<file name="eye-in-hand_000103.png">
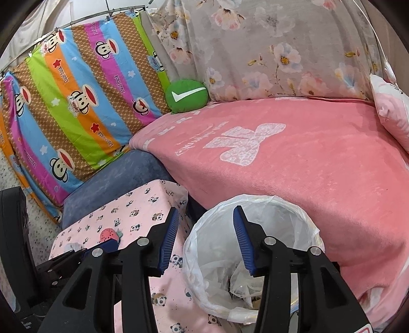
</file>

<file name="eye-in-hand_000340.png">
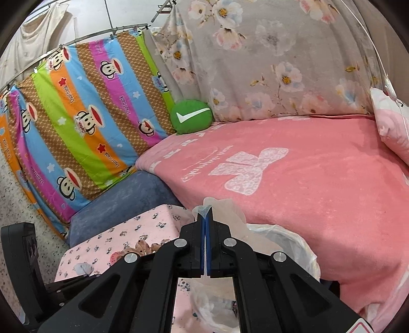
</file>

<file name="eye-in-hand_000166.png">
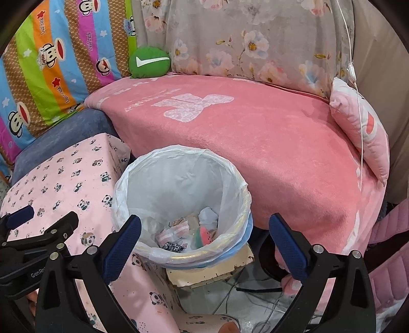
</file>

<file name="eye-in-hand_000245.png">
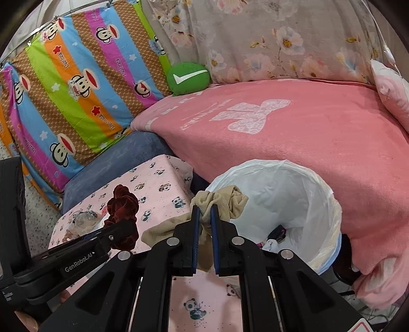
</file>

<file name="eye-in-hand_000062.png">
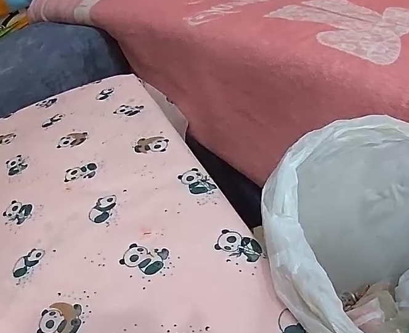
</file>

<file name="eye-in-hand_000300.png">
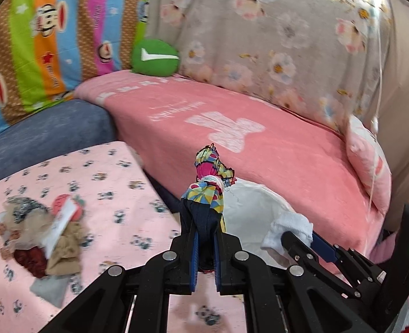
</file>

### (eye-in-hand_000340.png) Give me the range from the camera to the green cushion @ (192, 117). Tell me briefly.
Approximately 124.9cm.

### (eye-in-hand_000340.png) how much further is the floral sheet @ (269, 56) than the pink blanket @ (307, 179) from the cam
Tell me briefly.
The floral sheet @ (269, 56) is 26.5cm farther back.

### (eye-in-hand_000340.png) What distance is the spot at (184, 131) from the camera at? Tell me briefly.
Depth: 130.1cm.

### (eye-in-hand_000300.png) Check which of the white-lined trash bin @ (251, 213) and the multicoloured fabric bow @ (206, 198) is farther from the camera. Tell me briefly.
Probably the white-lined trash bin.

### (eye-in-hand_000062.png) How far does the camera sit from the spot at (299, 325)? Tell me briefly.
Roughly 21.6cm from the viewpoint.

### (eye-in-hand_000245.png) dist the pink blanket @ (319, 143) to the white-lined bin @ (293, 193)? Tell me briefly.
Best guess: 13.3cm.

